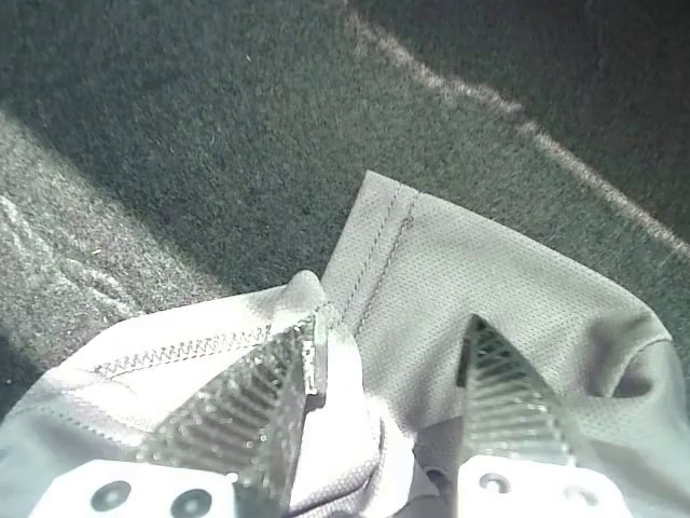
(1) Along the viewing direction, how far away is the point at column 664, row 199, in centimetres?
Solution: 16.2 cm
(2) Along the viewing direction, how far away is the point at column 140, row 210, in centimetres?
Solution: 16.7 cm
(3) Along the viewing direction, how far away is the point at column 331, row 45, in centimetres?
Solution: 16.6 cm
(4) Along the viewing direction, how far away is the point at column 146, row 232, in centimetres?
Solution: 16.7 cm
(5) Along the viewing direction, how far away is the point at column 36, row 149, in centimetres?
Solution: 16.8 cm
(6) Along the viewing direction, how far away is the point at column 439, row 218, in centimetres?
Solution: 15.4 cm
